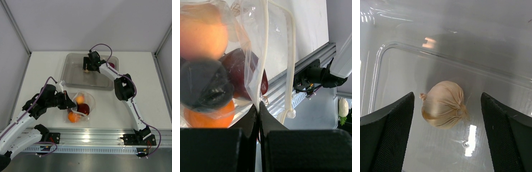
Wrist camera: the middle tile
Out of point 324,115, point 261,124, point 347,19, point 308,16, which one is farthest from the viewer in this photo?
point 324,115

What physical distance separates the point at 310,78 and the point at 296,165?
0.527m

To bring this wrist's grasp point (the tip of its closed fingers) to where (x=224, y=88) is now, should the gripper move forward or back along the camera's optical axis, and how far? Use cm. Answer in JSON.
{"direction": "forward", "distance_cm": 2.5}

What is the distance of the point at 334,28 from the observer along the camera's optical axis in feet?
2.305

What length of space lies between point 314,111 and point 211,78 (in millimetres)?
581

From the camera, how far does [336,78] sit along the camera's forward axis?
455 mm

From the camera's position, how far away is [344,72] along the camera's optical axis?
425 millimetres

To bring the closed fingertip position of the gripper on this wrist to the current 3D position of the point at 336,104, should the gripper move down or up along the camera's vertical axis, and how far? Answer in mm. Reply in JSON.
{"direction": "down", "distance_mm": 96}

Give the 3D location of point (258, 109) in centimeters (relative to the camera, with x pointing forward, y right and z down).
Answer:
(12.0, -0.7, 2.0)

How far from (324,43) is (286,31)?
0.977 ft

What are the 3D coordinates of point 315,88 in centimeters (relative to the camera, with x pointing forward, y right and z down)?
(63.1, 22.0, 1.4)

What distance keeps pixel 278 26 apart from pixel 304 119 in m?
0.385

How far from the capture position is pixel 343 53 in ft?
1.293

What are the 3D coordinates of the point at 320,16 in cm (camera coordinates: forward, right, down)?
(59.4, 22.8, -29.3)

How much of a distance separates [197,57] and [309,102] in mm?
529

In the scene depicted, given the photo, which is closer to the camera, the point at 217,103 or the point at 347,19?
the point at 217,103

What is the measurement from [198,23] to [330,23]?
2.304 feet

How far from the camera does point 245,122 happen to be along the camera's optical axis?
89 millimetres

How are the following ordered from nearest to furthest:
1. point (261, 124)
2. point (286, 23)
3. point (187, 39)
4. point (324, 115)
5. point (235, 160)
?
point (235, 160), point (261, 124), point (187, 39), point (286, 23), point (324, 115)

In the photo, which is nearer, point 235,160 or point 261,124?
point 235,160

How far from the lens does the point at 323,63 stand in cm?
66.3

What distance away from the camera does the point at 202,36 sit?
0.563 ft

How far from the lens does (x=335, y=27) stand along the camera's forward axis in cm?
69.6

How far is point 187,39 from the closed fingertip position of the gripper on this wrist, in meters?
0.117

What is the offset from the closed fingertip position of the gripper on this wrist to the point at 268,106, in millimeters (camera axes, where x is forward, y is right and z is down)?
(270, 14, 42)

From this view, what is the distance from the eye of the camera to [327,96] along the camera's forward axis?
74.1 cm

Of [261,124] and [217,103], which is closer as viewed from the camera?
[261,124]
